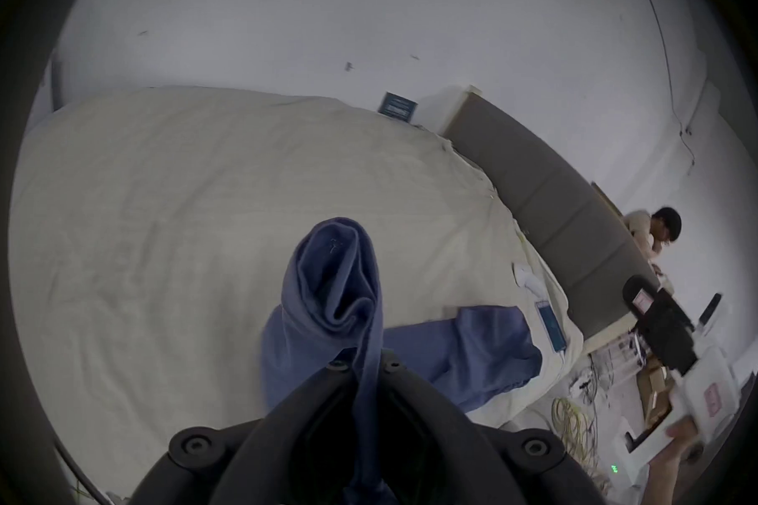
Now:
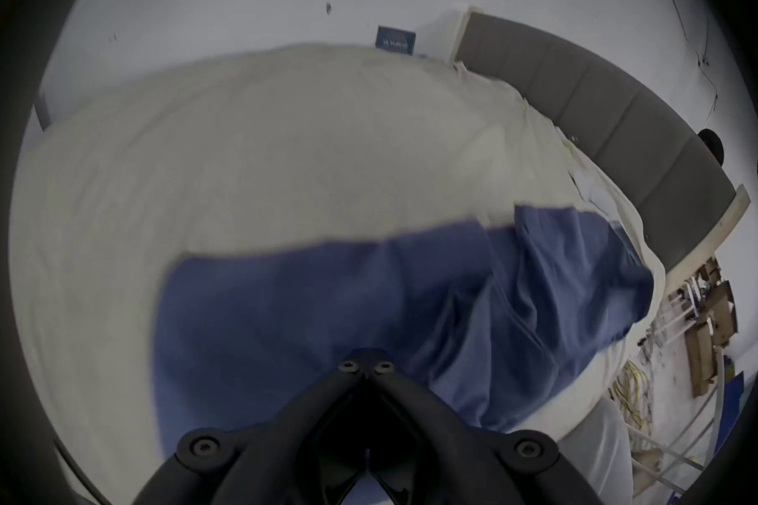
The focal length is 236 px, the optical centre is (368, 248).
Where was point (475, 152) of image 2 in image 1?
[442, 258]
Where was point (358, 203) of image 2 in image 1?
hidden
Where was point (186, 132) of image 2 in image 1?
[246, 213]
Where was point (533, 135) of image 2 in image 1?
[491, 232]
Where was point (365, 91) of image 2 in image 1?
[374, 192]
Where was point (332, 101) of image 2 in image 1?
[352, 202]
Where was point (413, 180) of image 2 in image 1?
[402, 284]
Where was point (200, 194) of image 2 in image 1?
[277, 282]
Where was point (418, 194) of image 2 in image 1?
[404, 294]
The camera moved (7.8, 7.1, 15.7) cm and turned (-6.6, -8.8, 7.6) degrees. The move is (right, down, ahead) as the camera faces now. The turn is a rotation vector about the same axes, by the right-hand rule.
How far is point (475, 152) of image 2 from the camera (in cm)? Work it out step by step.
In image 1: (442, 258)
Lens distortion: too large to triangulate
Depth by eye ≈ 28.0 cm
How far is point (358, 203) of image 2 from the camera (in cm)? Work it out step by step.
In image 1: hidden, so can't triangulate
Depth by eye ≈ 19.6 cm
